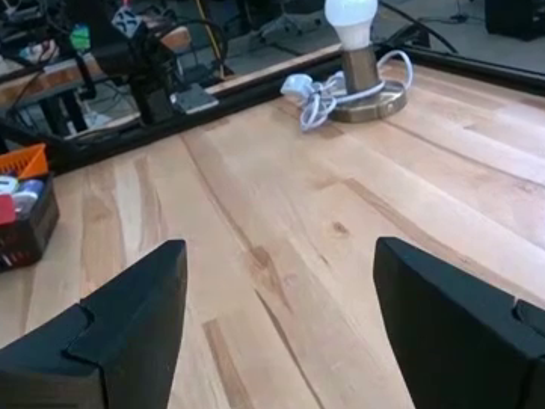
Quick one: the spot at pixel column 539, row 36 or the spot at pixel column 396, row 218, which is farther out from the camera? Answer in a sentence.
That's the spot at pixel column 539, row 36.
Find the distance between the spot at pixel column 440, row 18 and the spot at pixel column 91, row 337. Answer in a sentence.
I'd say 434.9 cm.
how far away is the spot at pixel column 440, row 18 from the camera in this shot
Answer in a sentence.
The spot at pixel column 440, row 18 sits about 391.9 cm away.
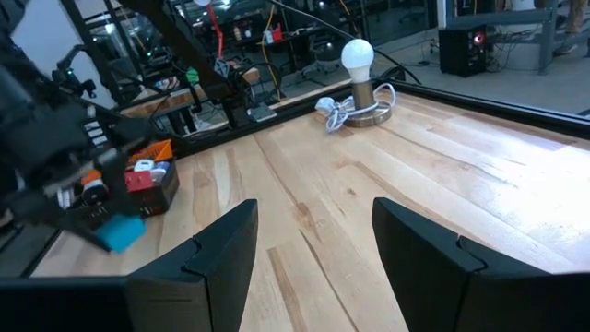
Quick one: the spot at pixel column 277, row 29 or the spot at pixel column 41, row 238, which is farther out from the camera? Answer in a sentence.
That's the spot at pixel column 277, row 29.
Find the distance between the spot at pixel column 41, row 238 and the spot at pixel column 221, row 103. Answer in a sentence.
I'd say 41.4 cm.
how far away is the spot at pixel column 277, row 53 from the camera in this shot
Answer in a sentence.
The spot at pixel column 277, row 53 sits about 400.1 cm away.
